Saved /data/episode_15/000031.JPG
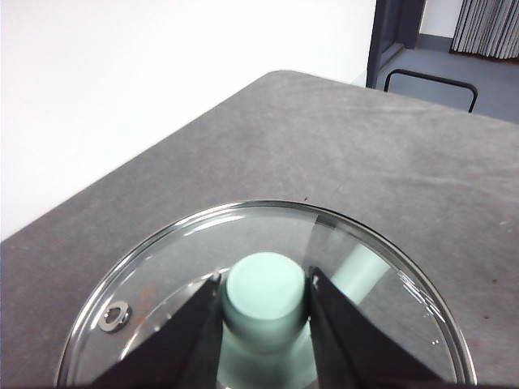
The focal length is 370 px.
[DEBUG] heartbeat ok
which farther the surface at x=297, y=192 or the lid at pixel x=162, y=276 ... The surface at x=297, y=192.
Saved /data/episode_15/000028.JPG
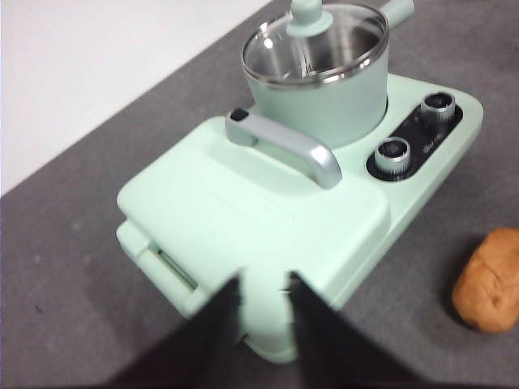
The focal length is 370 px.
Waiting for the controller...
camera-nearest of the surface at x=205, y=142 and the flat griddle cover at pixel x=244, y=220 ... The flat griddle cover at pixel x=244, y=220.
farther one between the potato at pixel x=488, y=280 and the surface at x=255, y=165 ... The surface at x=255, y=165.
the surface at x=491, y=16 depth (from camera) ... 59.7 cm.
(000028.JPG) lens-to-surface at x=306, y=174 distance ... 34.6 cm.
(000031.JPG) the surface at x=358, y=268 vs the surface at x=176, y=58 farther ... The surface at x=176, y=58.
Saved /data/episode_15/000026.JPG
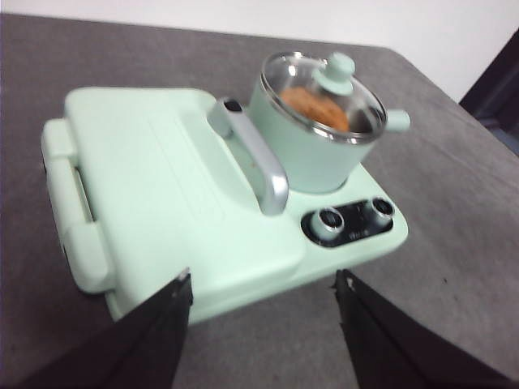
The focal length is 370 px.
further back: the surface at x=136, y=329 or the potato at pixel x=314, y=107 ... The potato at pixel x=314, y=107.
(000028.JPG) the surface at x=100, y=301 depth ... 42.5 cm.
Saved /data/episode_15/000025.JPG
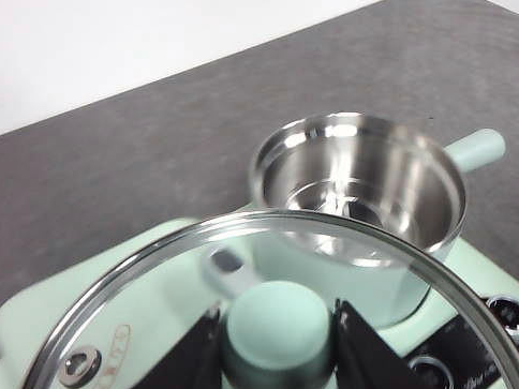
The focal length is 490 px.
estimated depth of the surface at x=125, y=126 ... 61.9 cm.
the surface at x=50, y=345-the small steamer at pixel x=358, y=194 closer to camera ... The surface at x=50, y=345.
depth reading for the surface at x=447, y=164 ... 36.7 cm.
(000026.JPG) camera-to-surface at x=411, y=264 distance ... 49.6 cm.
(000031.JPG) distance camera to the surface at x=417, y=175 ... 55.4 cm.
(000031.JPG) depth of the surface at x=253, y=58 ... 78.7 cm.
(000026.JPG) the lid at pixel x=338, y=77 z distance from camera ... 39.6 cm.
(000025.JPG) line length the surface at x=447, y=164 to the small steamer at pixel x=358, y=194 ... 8.0 cm.
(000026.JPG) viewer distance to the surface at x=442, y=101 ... 92.9 cm.
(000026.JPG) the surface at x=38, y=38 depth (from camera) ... 54.5 cm.
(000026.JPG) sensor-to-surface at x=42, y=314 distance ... 30.7 cm.
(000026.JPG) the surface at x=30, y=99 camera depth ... 46.1 cm.
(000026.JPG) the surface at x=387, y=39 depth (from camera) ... 104.3 cm.
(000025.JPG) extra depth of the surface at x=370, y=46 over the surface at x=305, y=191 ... 36.2 cm.
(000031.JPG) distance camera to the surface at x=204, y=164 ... 58.5 cm.
